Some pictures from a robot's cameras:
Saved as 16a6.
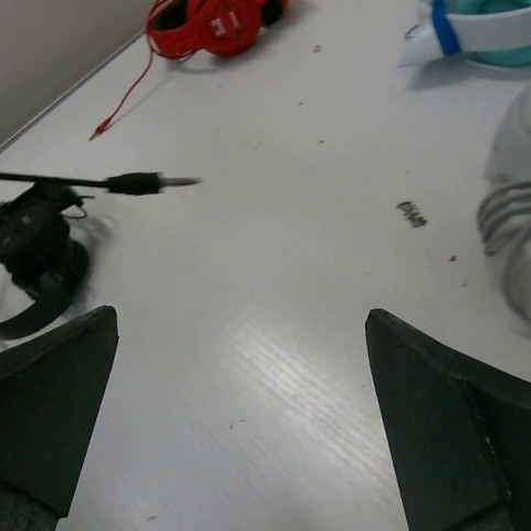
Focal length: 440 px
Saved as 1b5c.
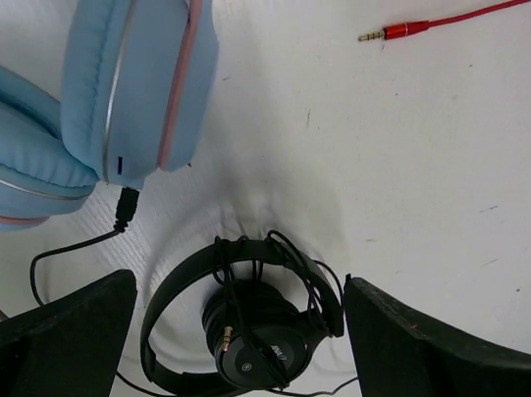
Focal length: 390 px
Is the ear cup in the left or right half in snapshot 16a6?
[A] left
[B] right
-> B
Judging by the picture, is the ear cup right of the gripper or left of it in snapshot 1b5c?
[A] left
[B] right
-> A
